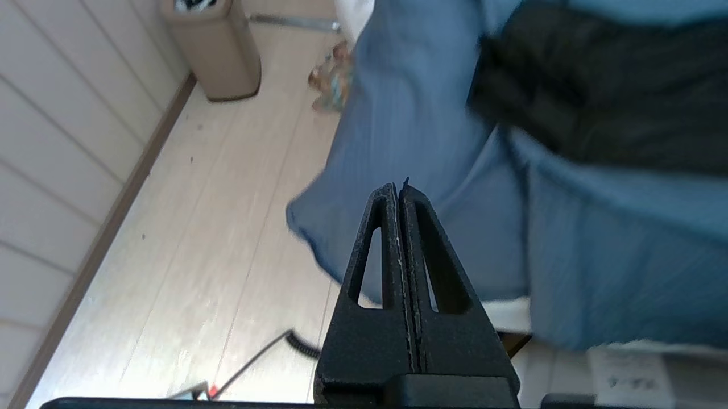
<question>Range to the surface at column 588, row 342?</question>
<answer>40.2 centimetres.</answer>
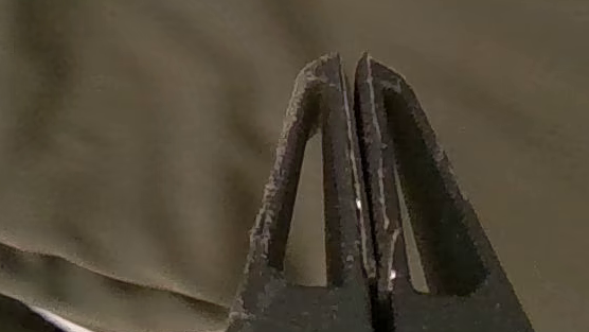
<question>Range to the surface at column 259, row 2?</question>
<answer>20.0 centimetres.</answer>
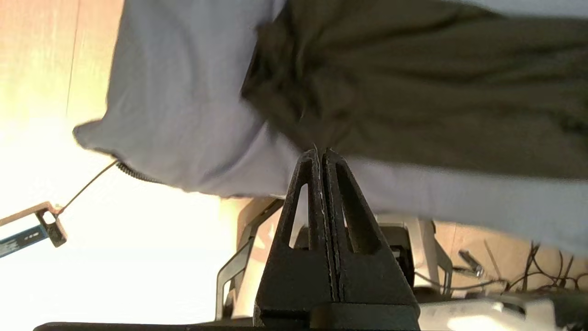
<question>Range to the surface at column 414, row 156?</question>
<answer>32.1 centimetres.</answer>
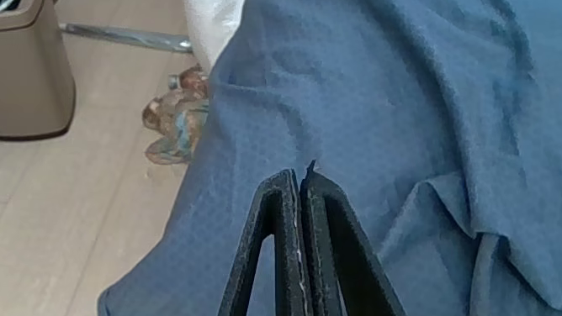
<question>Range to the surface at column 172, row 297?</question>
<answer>35.2 centimetres.</answer>
